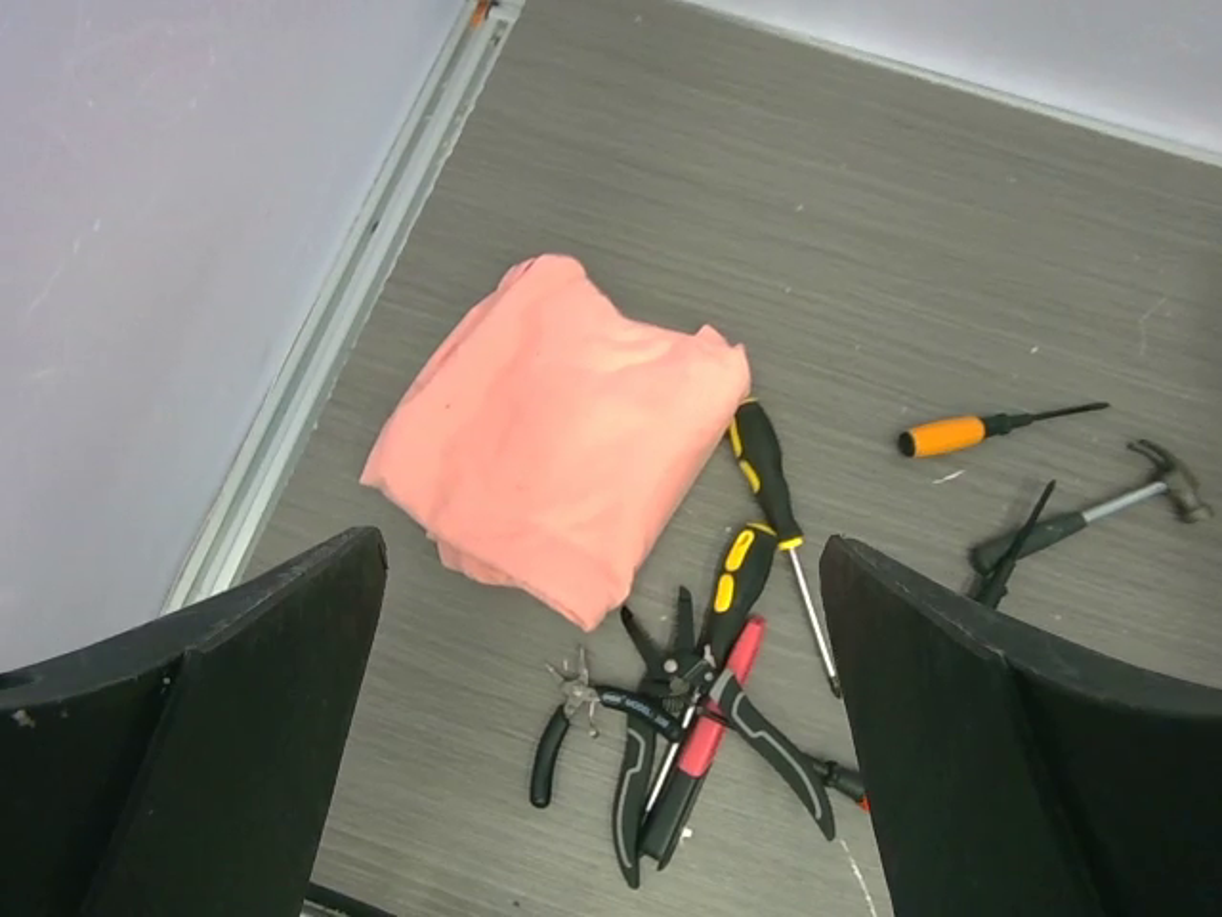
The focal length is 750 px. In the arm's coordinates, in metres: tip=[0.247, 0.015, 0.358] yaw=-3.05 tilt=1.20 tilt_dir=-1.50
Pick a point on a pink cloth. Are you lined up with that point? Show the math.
Pink cloth: at (545, 444)
Going straight down, the gripper lands at: (582, 658)
Error right in the picture ≈ -0.026 m
Error up in the picture ≈ 0.131 m
Picture right, in the arm's axes = (cos(yaw), sin(yaw)) = (cos(-3.05), sin(-3.05)) = (-0.996, -0.091)
Picture up, in the arm's axes = (-sin(yaw), cos(yaw)) = (0.091, -0.996)
Move = error right × picture right + error up × picture up = -0.026 × (-0.996, -0.091) + 0.131 × (0.091, -0.996) = (0.038, -0.128) m
New position = tip + move = (0.247, 0.015) + (0.038, -0.128) = (0.285, -0.113) m
Length of the move = √(0.038² + (-0.128)²) = 0.134 m
Lined up (within 0.02 m)? 0.134 ≥ 0.02, so no
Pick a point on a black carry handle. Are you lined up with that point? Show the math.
Black carry handle: at (791, 763)
Going straight down, the gripper lands at: (582, 658)
Error right in the picture ≈ 0.117 m
Error up in the picture ≈ -0.059 m
Picture right, in the arm's axes = (cos(yaw), sin(yaw)) = (cos(-3.05), sin(-3.05)) = (-0.996, -0.091)
Picture up, in the arm's axes = (-sin(yaw), cos(yaw)) = (0.091, -0.996)
Move = error right × picture right + error up × picture up = 0.117 × (-0.996, -0.091) + (-0.059) × (0.091, -0.996) = (-0.122, 0.048) m
New position = tip + move = (0.247, 0.015) + (-0.122, 0.048) = (0.125, 0.063) m
Length of the move = √((-0.122)² + 0.048²) = 0.131 m
Lined up (within 0.02 m)? 0.131 ≥ 0.02, so no
